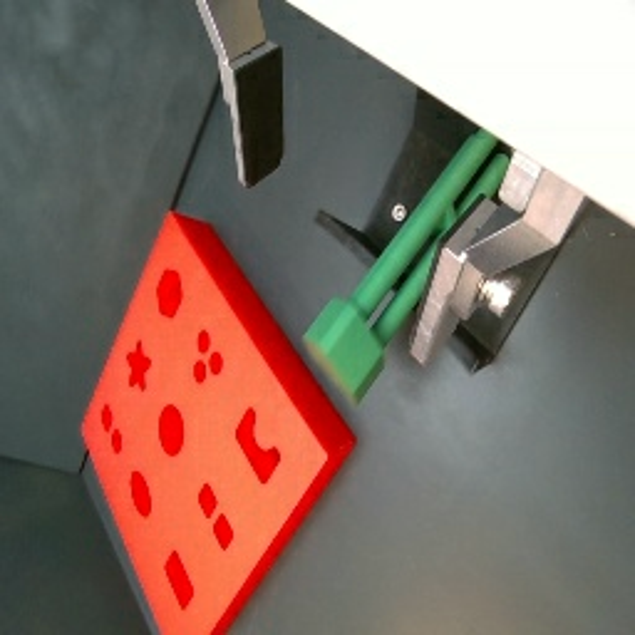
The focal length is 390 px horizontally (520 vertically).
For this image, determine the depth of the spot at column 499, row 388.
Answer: 26.1 cm
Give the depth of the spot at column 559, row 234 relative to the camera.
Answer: 9.0 cm
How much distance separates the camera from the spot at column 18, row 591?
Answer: 41.9 cm
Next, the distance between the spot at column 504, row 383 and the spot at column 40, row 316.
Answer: 47.9 cm
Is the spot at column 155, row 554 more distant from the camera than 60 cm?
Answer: no
